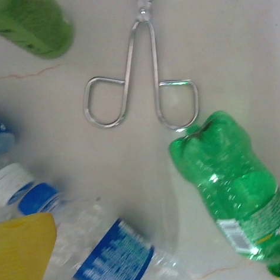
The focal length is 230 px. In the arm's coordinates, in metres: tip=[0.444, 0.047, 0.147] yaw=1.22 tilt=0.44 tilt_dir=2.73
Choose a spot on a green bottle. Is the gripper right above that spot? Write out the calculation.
Green bottle: at (234, 189)
Where the gripper would land: (166, 173)
Error right in the image ≈ 0.047 m
Error up in the image ≈ -0.002 m
Image right, in the arm's axes = (cos(yaw), sin(yaw)) = (cos(1.22), sin(1.22)) = (0.344, 0.939)
Image up, in the arm's axes = (-sin(yaw), cos(yaw)) = (-0.939, 0.344)
Move = error right × image right + error up × image up = 0.047 × (0.344, 0.939) + (-0.002) × (-0.939, 0.344) = (0.018, 0.043) m
Target = tip + move = (0.444, 0.047) + (0.018, 0.043) = (0.462, 0.090) m
Distance to move = √(0.018² + 0.043²) = 0.047 m
Lined up (within 0.02 m)? 0.047 ≥ 0.02, so no
